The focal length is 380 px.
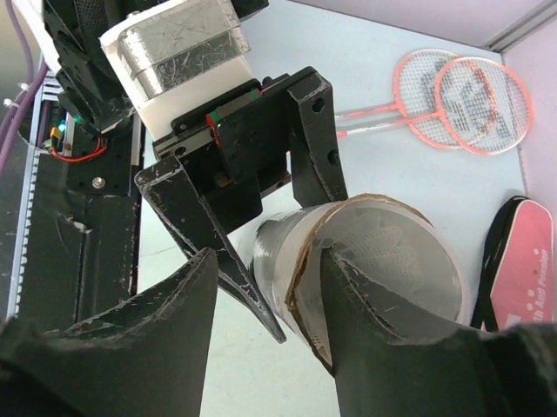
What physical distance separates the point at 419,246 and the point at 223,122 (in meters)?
0.103

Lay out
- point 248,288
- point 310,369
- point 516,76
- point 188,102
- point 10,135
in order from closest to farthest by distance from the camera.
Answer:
point 188,102
point 248,288
point 10,135
point 310,369
point 516,76

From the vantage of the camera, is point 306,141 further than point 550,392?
Yes

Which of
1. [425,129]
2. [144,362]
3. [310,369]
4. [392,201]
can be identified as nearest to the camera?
[144,362]

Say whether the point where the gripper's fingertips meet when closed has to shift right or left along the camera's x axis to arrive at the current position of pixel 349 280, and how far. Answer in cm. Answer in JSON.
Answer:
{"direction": "right", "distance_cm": 2.4}

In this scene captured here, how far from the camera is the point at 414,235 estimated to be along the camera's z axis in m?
0.137

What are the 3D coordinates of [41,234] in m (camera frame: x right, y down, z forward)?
(-0.279, 0.030, 0.430)

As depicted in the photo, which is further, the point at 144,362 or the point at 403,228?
the point at 403,228

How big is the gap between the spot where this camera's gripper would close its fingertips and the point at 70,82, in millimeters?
313

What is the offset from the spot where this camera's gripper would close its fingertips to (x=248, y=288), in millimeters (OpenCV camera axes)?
(-12, 26, 54)

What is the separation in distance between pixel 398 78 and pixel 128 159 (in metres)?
0.486

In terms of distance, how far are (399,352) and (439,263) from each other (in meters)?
0.089

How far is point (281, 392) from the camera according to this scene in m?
0.492

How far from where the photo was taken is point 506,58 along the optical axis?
2.680ft

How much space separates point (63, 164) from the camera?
1.490 ft

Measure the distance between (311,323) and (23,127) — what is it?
479mm

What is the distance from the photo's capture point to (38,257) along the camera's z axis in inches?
16.70

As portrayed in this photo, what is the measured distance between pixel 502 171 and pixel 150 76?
767 millimetres

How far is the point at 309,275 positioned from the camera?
0.131 metres

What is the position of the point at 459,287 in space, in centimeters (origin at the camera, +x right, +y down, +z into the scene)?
(6.5, 2.8, 13.5)

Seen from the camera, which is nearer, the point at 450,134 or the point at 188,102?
the point at 188,102

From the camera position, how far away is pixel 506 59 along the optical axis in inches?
32.15

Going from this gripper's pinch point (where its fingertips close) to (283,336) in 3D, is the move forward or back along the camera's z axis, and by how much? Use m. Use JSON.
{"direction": "forward", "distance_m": 0.066}

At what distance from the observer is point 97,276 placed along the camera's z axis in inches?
17.42

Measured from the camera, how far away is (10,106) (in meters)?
0.444

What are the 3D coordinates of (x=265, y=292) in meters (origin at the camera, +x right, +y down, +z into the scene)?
(-0.007, 0.043, 0.190)

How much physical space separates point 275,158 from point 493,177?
0.647 meters
